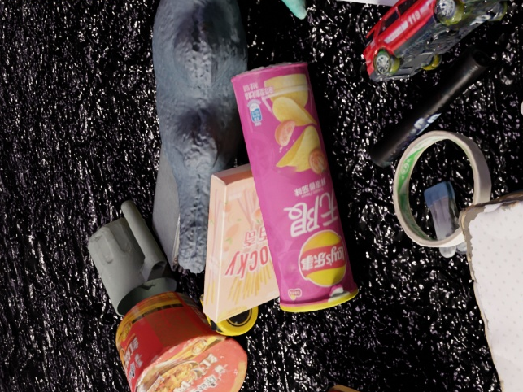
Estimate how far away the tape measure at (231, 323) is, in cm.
81.0
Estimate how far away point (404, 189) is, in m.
0.542
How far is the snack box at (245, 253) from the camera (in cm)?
72.7
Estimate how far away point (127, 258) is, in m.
0.912
